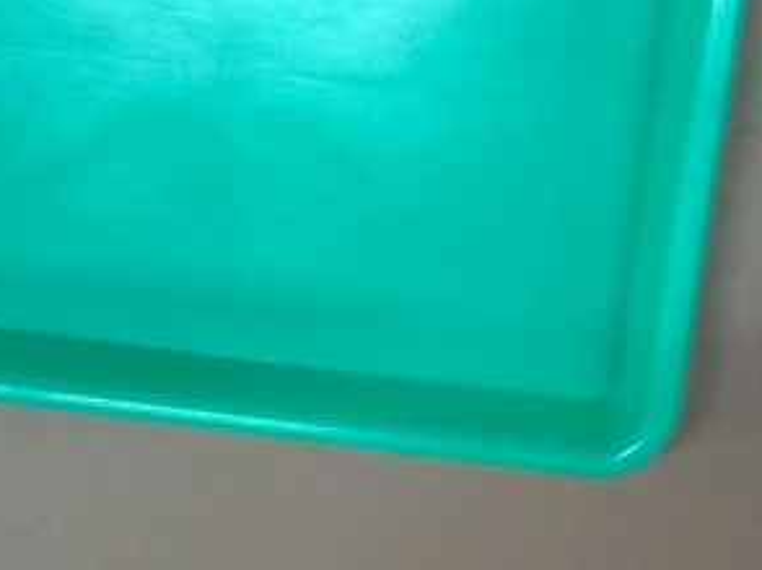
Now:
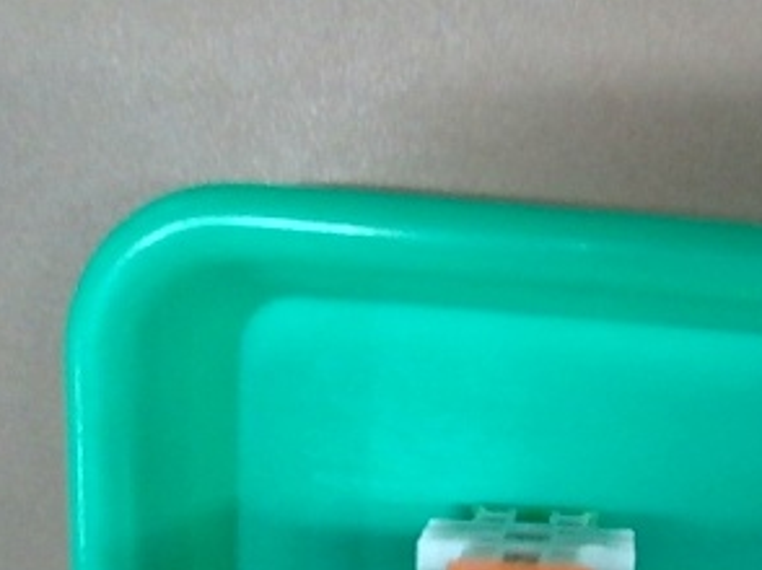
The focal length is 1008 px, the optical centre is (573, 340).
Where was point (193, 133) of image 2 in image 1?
out of view
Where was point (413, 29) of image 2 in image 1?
out of view
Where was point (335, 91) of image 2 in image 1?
out of view
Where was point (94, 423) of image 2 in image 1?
out of view
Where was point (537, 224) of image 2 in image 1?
out of view
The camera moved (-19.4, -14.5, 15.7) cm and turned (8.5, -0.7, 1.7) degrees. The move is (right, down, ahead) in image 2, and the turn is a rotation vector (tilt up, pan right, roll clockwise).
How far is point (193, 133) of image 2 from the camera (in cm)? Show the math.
Same point in image 1: out of view, so can't triangulate
Depth ≈ 17.9 cm
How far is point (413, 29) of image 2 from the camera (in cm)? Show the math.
Same point in image 1: out of view, so can't triangulate
Depth ≈ 17.4 cm
